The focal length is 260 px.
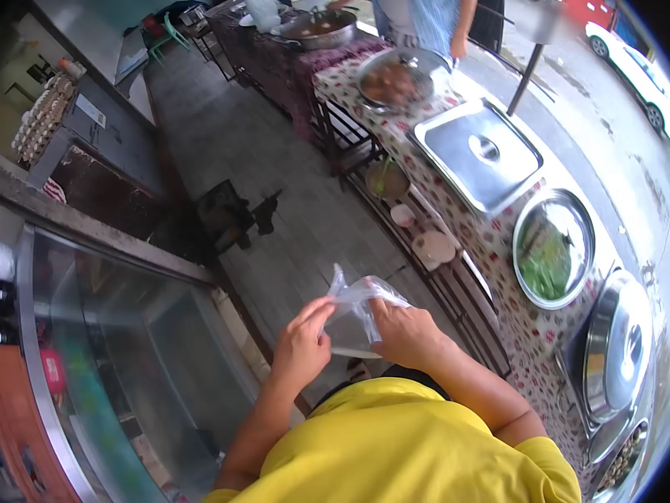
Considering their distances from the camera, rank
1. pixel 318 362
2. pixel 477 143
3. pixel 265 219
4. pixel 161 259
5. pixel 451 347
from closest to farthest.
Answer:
pixel 451 347
pixel 318 362
pixel 477 143
pixel 161 259
pixel 265 219

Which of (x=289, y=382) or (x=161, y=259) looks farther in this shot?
(x=161, y=259)

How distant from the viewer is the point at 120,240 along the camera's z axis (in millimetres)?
659

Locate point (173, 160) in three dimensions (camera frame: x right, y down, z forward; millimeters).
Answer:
(-1280, -752, 1686)

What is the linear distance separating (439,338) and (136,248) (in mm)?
962

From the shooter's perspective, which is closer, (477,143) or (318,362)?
(318,362)

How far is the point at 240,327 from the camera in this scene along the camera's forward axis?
1237 millimetres

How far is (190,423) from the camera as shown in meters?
0.946

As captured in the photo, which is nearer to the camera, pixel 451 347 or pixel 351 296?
pixel 451 347

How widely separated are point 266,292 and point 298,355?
42.58 inches

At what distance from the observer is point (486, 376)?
268 mm

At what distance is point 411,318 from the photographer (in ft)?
1.005

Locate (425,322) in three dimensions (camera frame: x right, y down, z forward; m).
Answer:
(0.114, 0.088, 0.301)

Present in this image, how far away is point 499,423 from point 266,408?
31.2cm

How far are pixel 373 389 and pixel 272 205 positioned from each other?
4.359 ft

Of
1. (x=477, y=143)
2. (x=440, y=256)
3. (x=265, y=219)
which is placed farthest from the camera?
(x=265, y=219)

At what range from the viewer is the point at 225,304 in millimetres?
1285

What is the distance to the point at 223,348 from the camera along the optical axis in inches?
41.04

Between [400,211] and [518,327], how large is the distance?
796 millimetres

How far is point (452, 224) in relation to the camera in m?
0.610

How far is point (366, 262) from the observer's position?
1372 millimetres

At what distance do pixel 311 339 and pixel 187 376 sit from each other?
1.084 m

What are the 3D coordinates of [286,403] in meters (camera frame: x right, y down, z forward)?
(-0.060, 0.194, 0.286)
